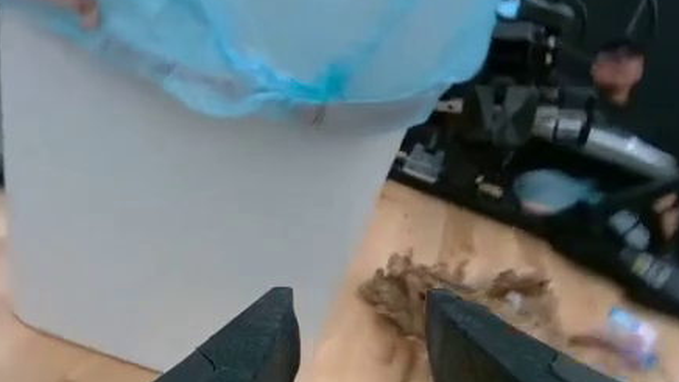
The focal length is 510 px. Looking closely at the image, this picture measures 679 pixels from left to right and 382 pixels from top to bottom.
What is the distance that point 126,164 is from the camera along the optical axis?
8.88 inches

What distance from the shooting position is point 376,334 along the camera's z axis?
1.237ft

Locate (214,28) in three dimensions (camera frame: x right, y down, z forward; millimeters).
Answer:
(-47, -60, 189)

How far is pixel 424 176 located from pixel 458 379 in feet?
2.173

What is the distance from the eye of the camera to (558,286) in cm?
56.9

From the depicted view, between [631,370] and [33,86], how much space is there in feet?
1.657

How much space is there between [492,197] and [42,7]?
64.3 centimetres

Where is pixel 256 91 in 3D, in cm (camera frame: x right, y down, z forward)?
(-3.2, -3.7, 19.3)

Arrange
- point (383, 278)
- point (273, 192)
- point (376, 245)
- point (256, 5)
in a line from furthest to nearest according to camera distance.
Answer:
1. point (376, 245)
2. point (383, 278)
3. point (273, 192)
4. point (256, 5)

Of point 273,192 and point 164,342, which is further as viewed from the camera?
point 164,342

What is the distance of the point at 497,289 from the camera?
1.502 feet

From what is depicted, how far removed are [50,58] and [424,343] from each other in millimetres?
309

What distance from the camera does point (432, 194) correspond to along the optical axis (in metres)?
0.714

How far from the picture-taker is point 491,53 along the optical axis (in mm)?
554

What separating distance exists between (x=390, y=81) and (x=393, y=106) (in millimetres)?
11

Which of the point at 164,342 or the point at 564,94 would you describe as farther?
the point at 564,94

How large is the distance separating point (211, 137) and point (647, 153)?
3.874 ft

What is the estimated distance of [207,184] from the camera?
22.7 cm

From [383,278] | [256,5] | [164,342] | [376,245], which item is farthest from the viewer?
[376,245]

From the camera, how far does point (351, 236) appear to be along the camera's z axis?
0.255 metres

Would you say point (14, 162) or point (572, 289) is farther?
point (572, 289)

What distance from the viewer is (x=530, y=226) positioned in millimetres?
708

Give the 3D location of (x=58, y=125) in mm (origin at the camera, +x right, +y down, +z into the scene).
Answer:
(-127, -29, 223)
